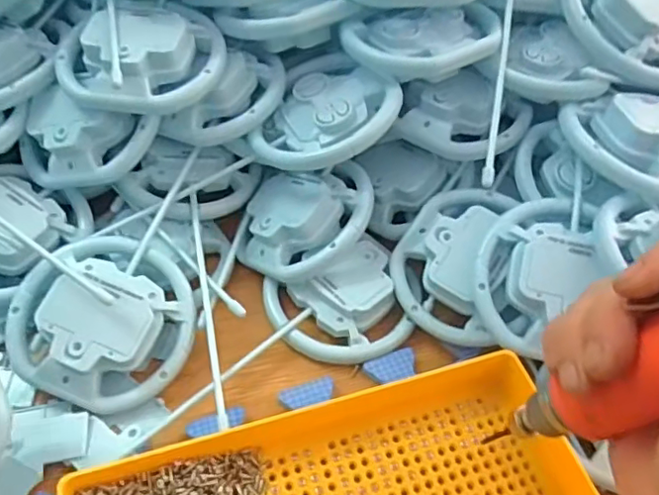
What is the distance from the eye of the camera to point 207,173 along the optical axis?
40.4 cm

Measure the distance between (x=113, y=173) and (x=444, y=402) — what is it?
0.830ft

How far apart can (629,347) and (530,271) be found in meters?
0.132

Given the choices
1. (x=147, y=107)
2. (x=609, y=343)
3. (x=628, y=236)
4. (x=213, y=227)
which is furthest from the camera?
(x=213, y=227)

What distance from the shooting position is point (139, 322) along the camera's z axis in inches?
13.12

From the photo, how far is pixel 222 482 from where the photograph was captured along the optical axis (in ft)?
0.947

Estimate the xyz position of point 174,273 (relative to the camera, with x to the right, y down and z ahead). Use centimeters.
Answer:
(-9.6, 1.6, 36.2)

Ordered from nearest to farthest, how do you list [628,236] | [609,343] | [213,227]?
1. [609,343]
2. [628,236]
3. [213,227]

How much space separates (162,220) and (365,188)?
0.449ft

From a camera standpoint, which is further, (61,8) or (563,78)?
(61,8)

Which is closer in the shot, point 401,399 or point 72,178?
point 401,399

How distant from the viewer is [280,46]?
1.321 feet

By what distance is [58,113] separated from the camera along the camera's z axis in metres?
0.381

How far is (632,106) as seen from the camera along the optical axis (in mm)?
355

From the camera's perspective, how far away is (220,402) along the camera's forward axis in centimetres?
31.9

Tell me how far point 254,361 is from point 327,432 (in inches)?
2.67

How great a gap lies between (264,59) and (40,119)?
0.156 m

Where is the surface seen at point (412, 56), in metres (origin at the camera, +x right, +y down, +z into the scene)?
(0.053, -0.123, 0.374)

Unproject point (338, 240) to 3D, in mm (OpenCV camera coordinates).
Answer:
(6, -5, 366)

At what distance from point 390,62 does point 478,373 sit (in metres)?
0.204

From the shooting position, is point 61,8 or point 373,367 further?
point 61,8

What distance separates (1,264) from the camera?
36.2cm

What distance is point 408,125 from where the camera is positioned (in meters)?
0.400
